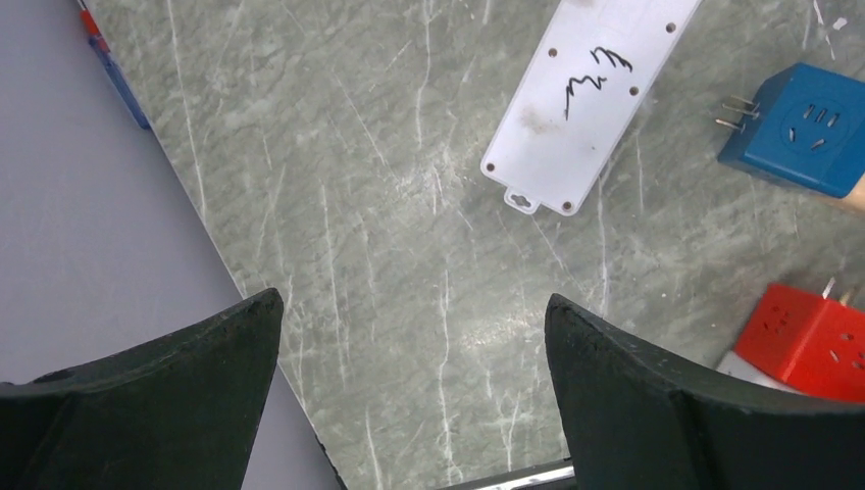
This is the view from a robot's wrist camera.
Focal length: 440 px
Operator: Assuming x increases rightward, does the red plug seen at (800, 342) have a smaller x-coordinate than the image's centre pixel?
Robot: no
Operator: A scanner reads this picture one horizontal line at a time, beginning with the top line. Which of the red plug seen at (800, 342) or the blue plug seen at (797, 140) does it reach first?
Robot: the blue plug
